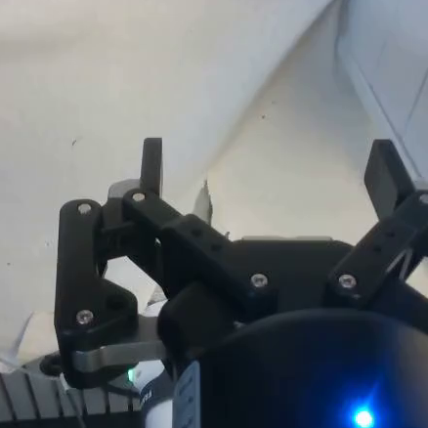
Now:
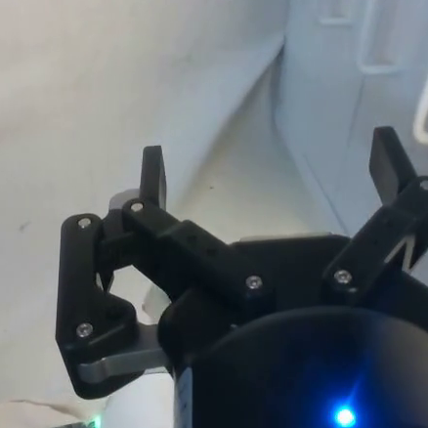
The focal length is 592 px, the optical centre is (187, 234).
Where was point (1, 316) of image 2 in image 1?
[45, 229]
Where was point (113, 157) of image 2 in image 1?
[171, 77]
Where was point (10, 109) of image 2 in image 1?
[74, 19]
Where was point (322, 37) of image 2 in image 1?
out of view
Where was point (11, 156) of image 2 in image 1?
[70, 68]
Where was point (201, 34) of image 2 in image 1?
out of view
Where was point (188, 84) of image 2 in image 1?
[255, 5]
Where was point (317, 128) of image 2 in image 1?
[390, 58]
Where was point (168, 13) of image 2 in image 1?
out of view
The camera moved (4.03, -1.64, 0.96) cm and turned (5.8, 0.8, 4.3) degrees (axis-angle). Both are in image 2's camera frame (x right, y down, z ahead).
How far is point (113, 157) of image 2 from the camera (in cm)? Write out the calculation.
Match in image 1: (171, 77)
Lens distortion: small
Without the rotation = (171, 77) rotated by (-5.8, -0.8, -4.3) degrees = (154, 141)
Shift in x = 154 - 113 = 41 px
Pixels from centre = 154 - 187 = -33 px
Depth = (focal length · move right - pixels from centre · move ahead) / shift = (592 · 4.03 - (-33) · 0.96) / 41 = (2385.76 - (-31.68)) / 41 = 2417.44 / 41 = 59.0 cm
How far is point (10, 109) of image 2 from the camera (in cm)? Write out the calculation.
Match in image 1: (74, 19)
Lens distortion: small
Without the rotation = (74, 19) rotated by (-5.8, -0.8, -4.3) degrees = (56, 93)
Shift in x = 56 - 10 = 46 px
Pixels from centre = 56 - 187 = -131 px
Depth = (focal length · move right - pixels from centre · move ahead) / shift = (592 · 4.03 - (-131) · 0.96) / 46 = (2385.76 - (-125.76)) / 46 = 2511.52 / 46 = 54.6 cm
